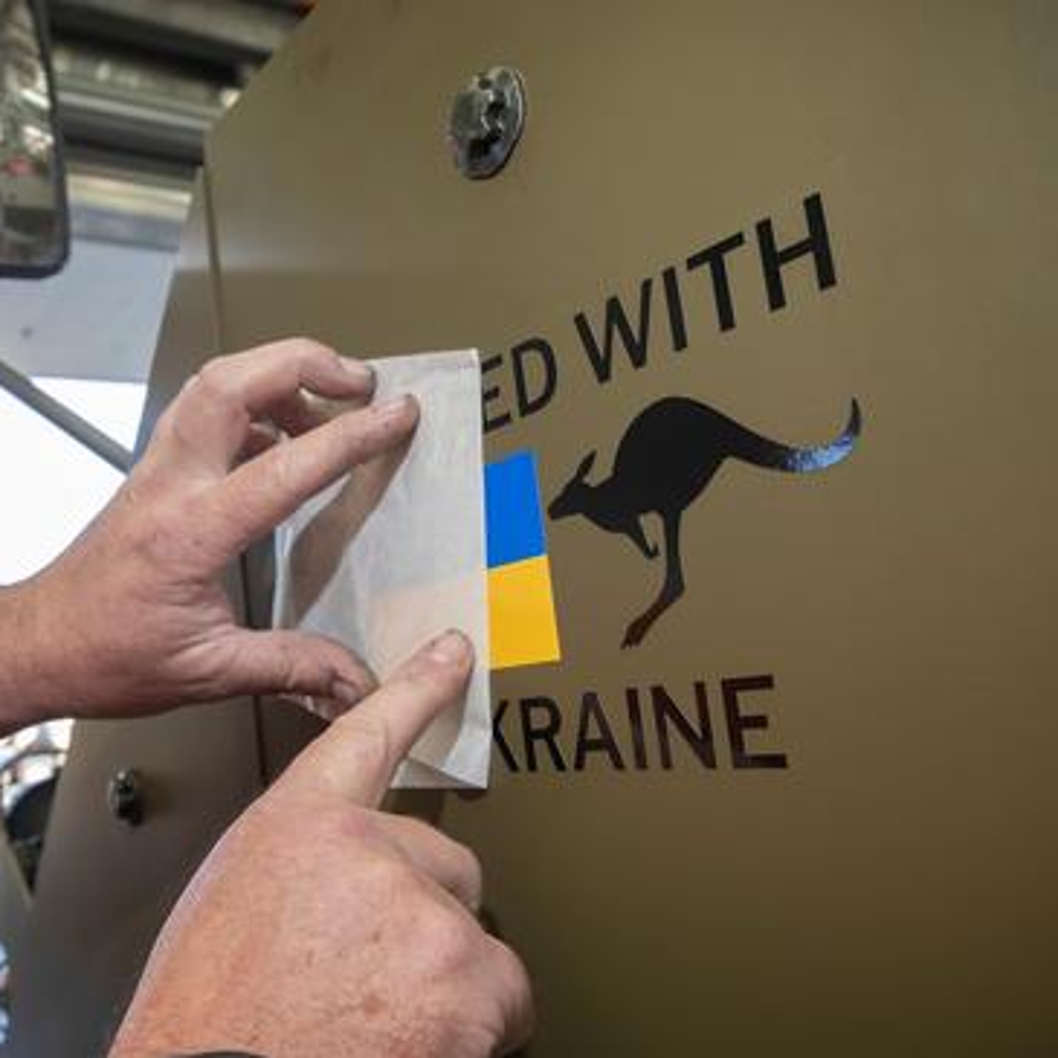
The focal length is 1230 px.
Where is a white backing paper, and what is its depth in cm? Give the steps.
Location: (407, 555)
Opposite edges: (401, 357), (407, 781)
Size in the image = sqrt((407 - 401)**2 + (781 - 357)**2) = 424 px
Physical size ~ 18.3 cm
Distance = focal length * physical size / size in the image = 1230 * 18.3 / 424 = 53.1 cm
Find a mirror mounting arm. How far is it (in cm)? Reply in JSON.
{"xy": [15, 378], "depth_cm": 79.8}
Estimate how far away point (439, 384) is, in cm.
52.3
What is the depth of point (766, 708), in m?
0.41
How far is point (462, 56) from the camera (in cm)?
51.8
